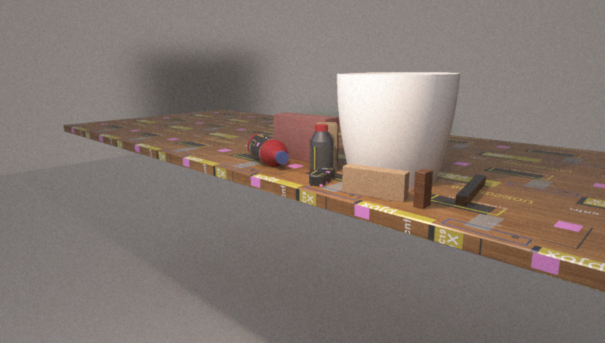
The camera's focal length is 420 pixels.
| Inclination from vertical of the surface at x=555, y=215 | 90° |
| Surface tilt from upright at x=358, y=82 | 1° |
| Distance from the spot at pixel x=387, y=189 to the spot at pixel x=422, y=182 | 7.4 cm |
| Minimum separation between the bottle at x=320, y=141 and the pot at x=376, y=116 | 2.2 cm |
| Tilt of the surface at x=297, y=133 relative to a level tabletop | 90° |
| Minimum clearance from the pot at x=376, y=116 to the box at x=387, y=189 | 3.1 cm |
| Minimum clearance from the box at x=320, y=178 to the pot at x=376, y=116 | 3.0 cm |
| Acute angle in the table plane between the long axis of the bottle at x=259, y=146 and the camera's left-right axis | 66° |
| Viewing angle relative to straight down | 76° |
